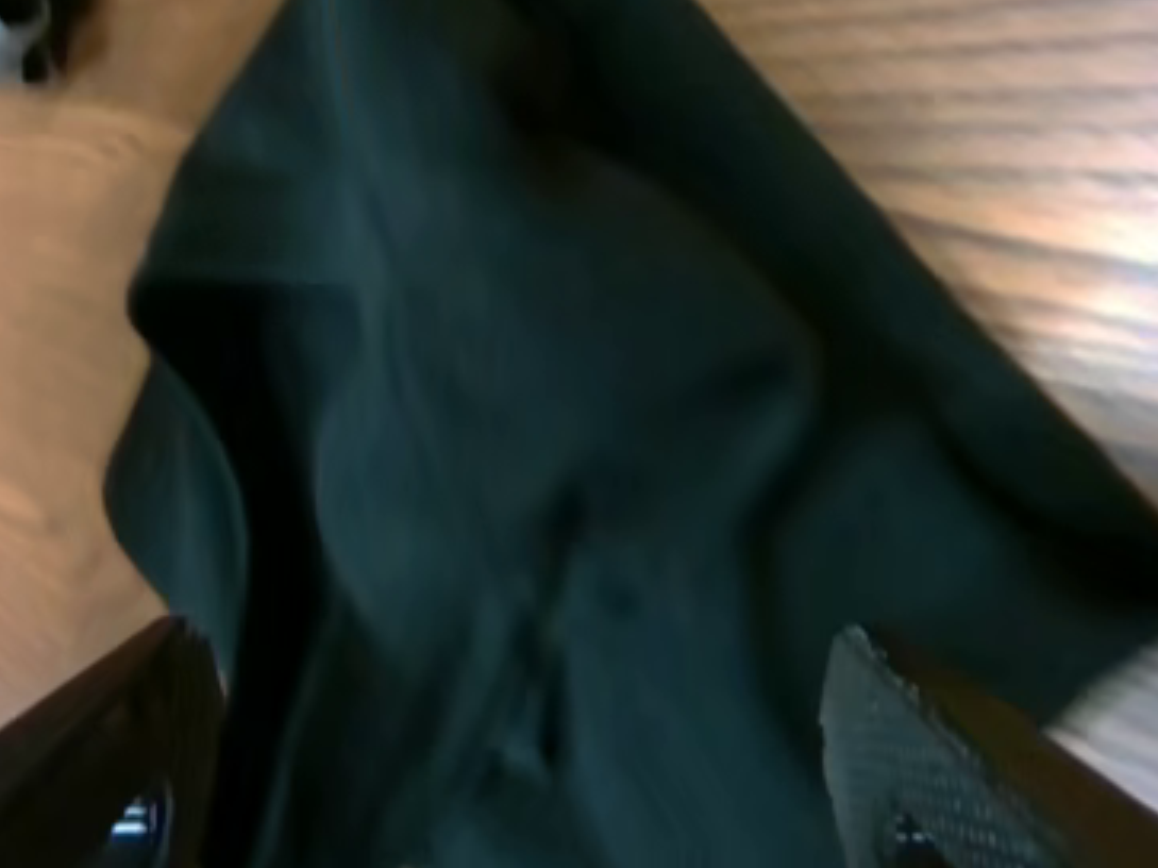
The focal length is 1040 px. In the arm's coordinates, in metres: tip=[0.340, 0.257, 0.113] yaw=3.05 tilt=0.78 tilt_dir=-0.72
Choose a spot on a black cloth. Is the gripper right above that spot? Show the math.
Black cloth: at (559, 394)
Where the gripper would land: (923, 491)
Gap right in the image ≈ -0.071 m
Gap up in the image ≈ 0.014 m
Image right, in the arm's axes = (cos(yaw), sin(yaw)) = (cos(3.05), sin(3.05)) = (-0.996, 0.091)
Image up, in the arm's axes = (-sin(yaw), cos(yaw)) = (-0.091, -0.996)
Move = gap right · image right + gap up · image up = -0.071 · (-0.996, 0.091) + 0.014 · (-0.091, -0.996) = (0.069, -0.020) m
Goal = tip + move = (0.340, 0.257) + (0.069, -0.020) = (0.409, 0.237) m
Length of the move = √(0.069² + (-0.020)²) = 0.072 m
Lined up (within 0.02 m)? 0.072 ≥ 0.02, so no
